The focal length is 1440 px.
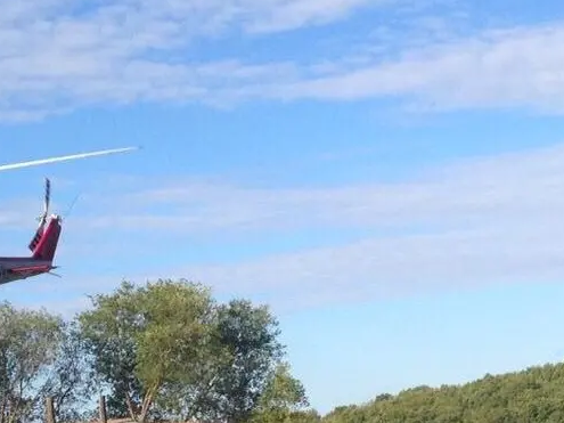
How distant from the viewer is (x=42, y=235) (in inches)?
1044

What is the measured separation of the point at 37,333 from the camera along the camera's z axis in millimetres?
81062

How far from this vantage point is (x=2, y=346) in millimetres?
79287

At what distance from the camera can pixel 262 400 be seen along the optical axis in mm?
79028
